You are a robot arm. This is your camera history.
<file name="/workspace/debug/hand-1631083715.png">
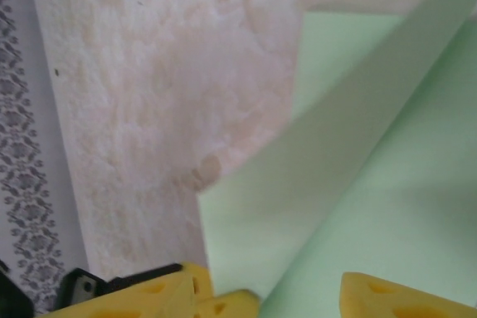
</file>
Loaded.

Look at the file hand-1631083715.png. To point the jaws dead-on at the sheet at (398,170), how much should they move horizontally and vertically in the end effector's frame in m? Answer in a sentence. The sideways and vertical offset from the gripper's axis to the sheet at (398,170) is 0.047 meters right and 0.019 meters up.
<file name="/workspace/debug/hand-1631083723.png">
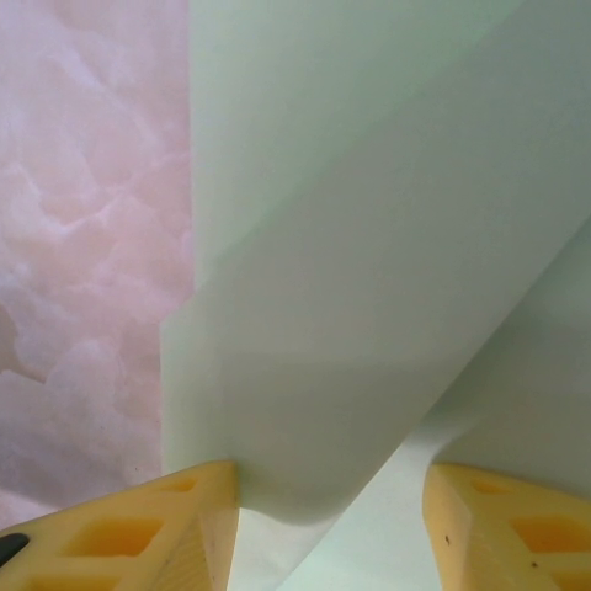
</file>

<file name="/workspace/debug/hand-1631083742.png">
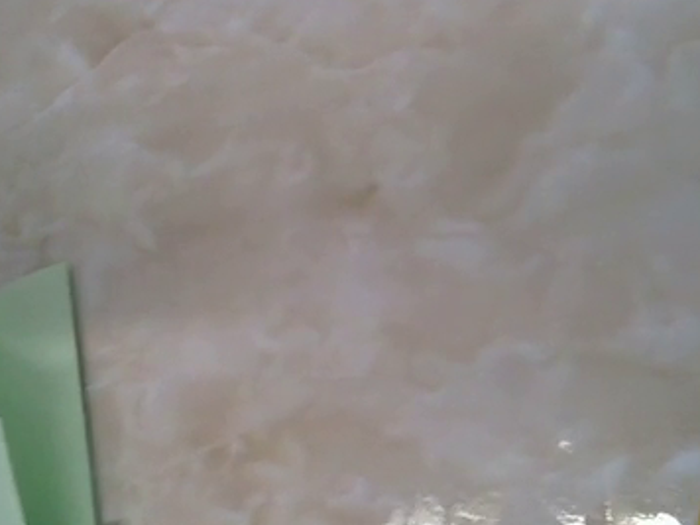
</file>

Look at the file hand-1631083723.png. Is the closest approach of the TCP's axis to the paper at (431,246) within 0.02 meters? no
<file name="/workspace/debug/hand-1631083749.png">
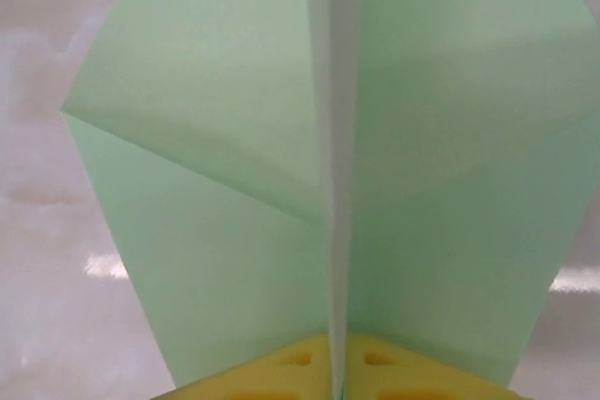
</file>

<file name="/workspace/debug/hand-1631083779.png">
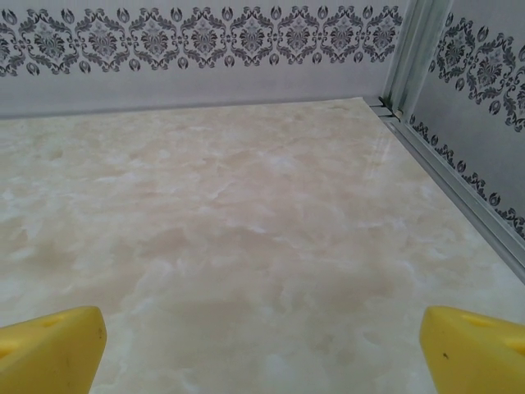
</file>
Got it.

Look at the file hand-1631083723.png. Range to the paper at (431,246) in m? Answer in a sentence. The camera sees the paper at (431,246) at a depth of 0.074 meters.
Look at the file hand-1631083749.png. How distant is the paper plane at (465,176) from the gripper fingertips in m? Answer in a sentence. The paper plane at (465,176) sits 0.042 meters from the gripper's fingertips.
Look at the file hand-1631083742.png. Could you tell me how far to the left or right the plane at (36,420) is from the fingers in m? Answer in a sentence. The side offset from the fingertips to the plane at (36,420) works out to 0.100 meters left.
